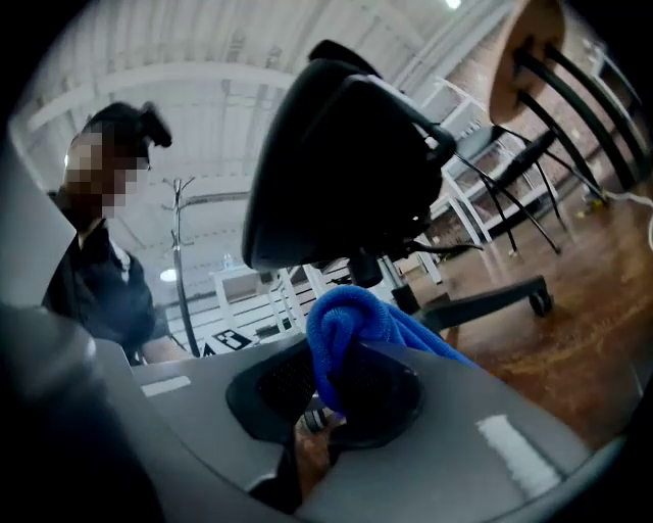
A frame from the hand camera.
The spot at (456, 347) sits 32.4 centimeters from the camera.
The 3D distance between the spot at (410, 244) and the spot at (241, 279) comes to 120.7 centimeters.
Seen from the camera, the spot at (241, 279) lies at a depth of 113.2 centimeters.
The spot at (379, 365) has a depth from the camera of 6.7 centimeters.
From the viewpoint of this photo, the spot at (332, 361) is 8.4 centimeters away.
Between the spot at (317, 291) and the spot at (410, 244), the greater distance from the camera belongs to the spot at (317, 291).
